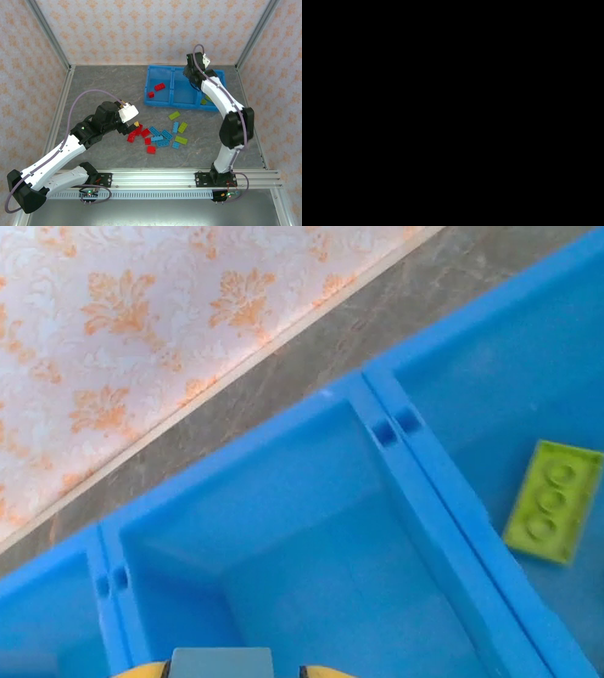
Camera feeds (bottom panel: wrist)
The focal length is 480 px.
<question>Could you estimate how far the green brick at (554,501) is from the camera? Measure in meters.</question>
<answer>About 0.256 meters from the camera.</answer>
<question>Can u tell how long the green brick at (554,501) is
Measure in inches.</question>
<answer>Best guess, 2.5 inches.</answer>
